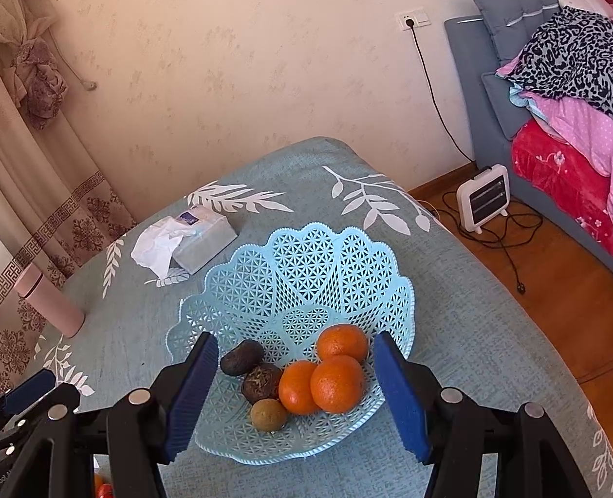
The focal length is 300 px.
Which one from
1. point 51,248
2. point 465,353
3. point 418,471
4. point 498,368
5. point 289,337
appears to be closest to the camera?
point 418,471

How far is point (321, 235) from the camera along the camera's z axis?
0.29 metres

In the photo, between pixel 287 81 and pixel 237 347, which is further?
pixel 287 81

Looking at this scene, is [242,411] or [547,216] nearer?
[242,411]

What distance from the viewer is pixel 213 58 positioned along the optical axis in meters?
0.96

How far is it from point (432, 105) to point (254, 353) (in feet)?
4.75

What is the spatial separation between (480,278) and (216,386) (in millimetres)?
251

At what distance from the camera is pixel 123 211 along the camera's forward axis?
1.14 meters

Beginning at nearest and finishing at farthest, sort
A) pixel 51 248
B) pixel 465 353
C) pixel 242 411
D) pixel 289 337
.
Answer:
1. pixel 465 353
2. pixel 242 411
3. pixel 289 337
4. pixel 51 248

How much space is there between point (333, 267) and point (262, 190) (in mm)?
284

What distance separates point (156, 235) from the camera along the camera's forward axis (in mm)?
424

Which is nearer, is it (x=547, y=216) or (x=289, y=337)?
(x=289, y=337)

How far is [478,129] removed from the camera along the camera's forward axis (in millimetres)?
1264

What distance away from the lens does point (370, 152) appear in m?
1.33

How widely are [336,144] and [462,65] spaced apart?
1126mm

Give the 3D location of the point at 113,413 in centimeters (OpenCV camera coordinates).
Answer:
(-5.1, 4.3, 5.8)

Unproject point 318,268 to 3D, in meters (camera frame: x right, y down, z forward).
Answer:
(0.011, 0.019, 0.293)

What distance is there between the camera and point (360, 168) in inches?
17.82

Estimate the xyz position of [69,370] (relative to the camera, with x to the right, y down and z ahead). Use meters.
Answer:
(-0.398, 0.202, 0.356)

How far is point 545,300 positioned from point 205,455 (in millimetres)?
1153

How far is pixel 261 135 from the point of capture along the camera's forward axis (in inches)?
46.37

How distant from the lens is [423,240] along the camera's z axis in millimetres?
285

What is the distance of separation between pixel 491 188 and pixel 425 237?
1126mm
